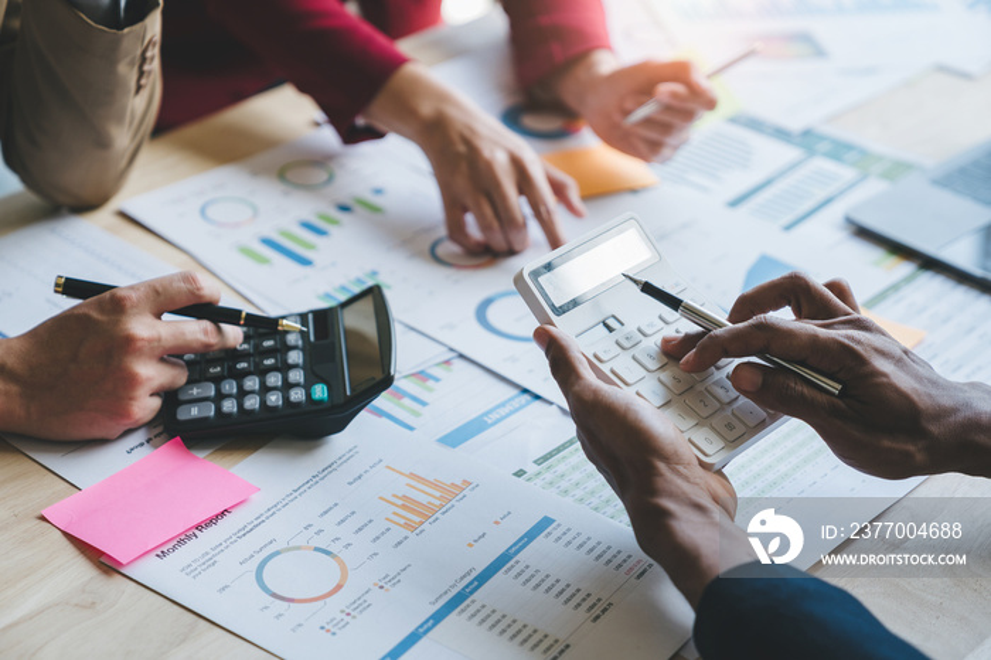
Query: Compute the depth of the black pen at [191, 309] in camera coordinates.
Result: About 76.7 cm
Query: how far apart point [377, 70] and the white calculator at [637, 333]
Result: About 33.7 cm
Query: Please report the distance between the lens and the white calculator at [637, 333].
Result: About 76.8 cm
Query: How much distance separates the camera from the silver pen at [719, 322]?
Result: About 75.2 cm
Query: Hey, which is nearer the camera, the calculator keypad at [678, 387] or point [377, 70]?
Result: The calculator keypad at [678, 387]
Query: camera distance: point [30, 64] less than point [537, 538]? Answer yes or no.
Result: No
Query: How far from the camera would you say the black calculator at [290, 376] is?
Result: About 76.6 cm
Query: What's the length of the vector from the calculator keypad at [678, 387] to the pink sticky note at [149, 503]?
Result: About 28.4 cm
